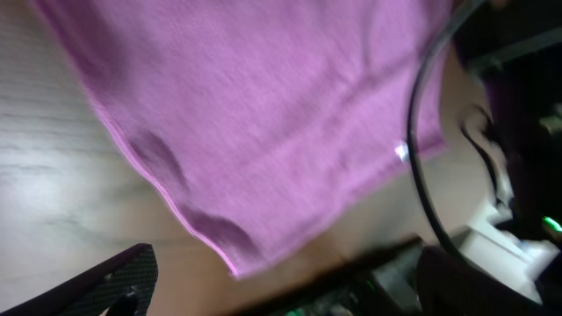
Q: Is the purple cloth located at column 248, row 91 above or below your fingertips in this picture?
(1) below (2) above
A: (2)
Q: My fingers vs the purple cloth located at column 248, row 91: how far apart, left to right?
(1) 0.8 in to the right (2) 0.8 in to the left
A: (2)
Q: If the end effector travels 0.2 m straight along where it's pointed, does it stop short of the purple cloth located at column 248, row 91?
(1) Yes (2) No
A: (2)
